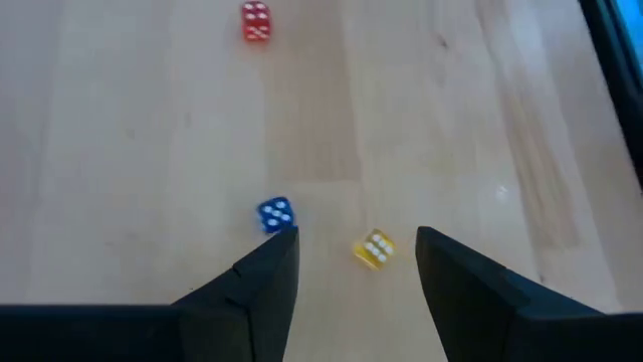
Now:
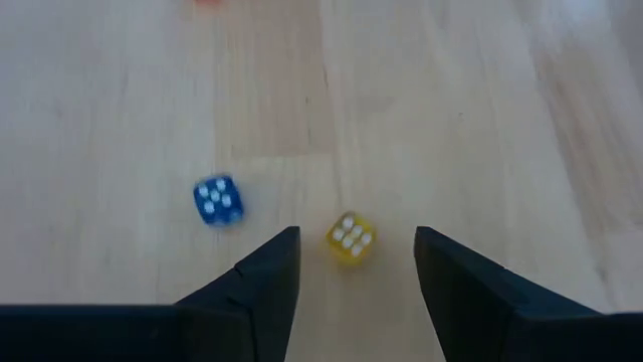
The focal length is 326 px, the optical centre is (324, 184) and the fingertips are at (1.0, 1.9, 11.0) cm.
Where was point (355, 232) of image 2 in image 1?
[381, 245]
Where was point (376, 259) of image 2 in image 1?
[392, 265]
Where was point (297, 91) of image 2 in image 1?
[331, 129]
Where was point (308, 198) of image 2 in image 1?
[341, 216]
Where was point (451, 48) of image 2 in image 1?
[447, 102]
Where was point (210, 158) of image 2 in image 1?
[262, 181]
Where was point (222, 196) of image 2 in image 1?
[283, 213]
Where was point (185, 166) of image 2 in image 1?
[242, 186]
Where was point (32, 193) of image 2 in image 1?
[116, 203]
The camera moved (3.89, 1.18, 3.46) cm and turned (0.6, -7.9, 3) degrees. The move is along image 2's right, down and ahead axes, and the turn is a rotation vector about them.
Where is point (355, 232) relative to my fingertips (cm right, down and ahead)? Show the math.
In image 1: (381, 245)
Lens distortion: small
Corrected for the turn = (381, 245) rotated by (-0.6, 7.9, -3) degrees = (432, 246)
Parallax in x = 432 - 355 = 77 px
Pixels from centre = 432 - 324 = 108 px
Depth = (focal length · move right - pixels from centre · move ahead) / parallax = (326 · 3.89 - 108 · 3.46) / 77 = (1268.14 - 373.68) / 77 = 894.46 / 77 = 11.6 cm
Right of the camera = (x - centre x) · depth / focal length = (355 - 324) · 11.6 / 326 = 1.1 cm
Down from the camera = (y - centre y) · depth / focal length = (232 - 184) · 11.6 / 326 = 1.7 cm
Offset = (right, down, depth) - fingertips = (1.1, 1.7, 11.6) - (1.0, 1.9, 11.0) = (0.1, -0.2, 0.6) cm
If I closed now, would that point be between the fingertips? maybe
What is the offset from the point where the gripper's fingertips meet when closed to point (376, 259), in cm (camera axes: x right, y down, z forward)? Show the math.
In image 1: (392, 265)
Lens distortion: small
Corrected for the turn = (392, 265) rotated by (-0.6, 7.9, -3) degrees = (445, 267)
Parallax in x = 445 - 376 = 69 px
Pixels from centre = 445 - 324 = 121 px
Depth = (focal length · move right - pixels from centre · move ahead) / parallax = (326 · 3.89 - 121 · 3.46) / 69 = (1268.14 - 418.66) / 69 = 849.48 / 69 = 12.3 cm
Right of the camera = (x - centre x) · depth / focal length = (376 - 324) · 12.3 / 326 = 2.0 cm
Down from the camera = (y - centre y) · depth / focal length = (259 - 184) · 12.3 / 326 = 2.8 cm
Offset = (right, down, depth) - fingertips = (2.0, 2.8, 12.3) - (1.0, 1.9, 11.0) = (1.0, 0.9, 1.3) cm
If I closed now, would that point be between the fingertips? maybe
